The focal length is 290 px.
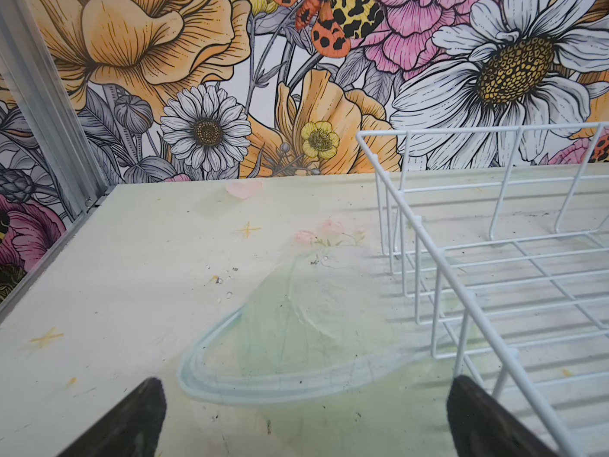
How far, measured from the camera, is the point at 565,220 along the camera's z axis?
0.353m

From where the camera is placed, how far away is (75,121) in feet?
1.343

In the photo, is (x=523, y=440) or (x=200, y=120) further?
(x=200, y=120)

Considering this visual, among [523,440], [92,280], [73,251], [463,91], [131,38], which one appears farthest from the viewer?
[463,91]

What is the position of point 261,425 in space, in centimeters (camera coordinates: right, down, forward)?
(-2.8, 11.8, 18.8)

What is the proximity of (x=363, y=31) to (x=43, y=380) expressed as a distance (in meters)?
0.461

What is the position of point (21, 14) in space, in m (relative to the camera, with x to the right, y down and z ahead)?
(-0.324, -0.228, 0.337)

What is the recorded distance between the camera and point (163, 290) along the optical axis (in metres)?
0.276

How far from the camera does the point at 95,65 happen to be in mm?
379

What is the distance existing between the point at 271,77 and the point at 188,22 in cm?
11.3

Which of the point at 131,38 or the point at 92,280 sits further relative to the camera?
the point at 131,38

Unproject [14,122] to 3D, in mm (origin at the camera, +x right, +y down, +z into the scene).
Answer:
(-345, -117, 352)

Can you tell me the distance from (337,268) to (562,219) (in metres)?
0.292

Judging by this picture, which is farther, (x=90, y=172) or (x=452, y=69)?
(x=90, y=172)

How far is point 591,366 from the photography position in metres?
0.213

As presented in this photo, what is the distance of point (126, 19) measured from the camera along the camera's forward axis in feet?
1.165

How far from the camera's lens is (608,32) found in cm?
39.3

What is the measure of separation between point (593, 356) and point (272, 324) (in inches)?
9.76

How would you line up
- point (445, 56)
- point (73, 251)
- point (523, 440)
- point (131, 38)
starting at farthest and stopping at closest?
point (445, 56) → point (131, 38) → point (73, 251) → point (523, 440)

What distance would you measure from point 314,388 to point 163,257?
204 millimetres

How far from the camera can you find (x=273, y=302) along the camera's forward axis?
0.265 metres

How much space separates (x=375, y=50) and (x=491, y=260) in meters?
0.285

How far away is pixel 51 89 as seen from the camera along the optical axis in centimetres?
37.7
